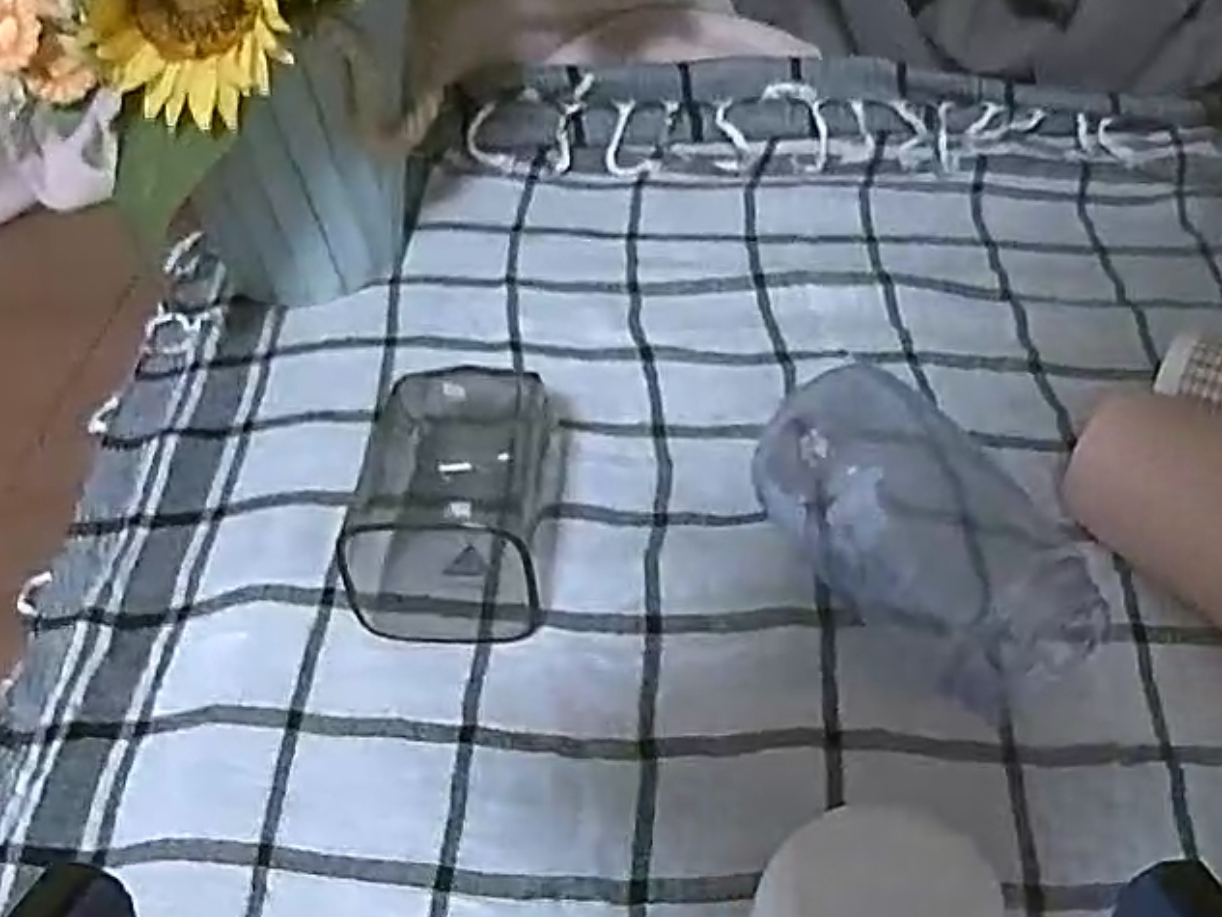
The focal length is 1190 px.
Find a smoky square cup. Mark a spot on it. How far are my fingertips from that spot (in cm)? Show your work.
Where the fingertips would meet: pixel (620, 847), depth ~ 13.1 cm
Smoky square cup: pixel (448, 504), depth ~ 38.3 cm
Forward = object depth - fingertip depth = 38.3 - 13.1 = 25.2 cm
Right of the fingertips ~ -5.6 cm
Down from the fingertips ~ -4.5 cm
Distance = sqrt(forward**2 + right**2 + down**2) = sqrt(25.2**2 + (-5.6)**2 + (-4.5)**2) = 26.2 cm
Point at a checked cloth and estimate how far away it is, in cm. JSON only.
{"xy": [558, 771], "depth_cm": 37.5}
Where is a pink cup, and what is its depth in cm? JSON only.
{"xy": [1217, 524], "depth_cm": 36.6}
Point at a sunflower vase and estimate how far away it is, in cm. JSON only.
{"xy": [298, 134], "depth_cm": 48.8}
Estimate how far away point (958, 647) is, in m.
0.349
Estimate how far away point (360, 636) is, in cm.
41.7
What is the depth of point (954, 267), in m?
0.560
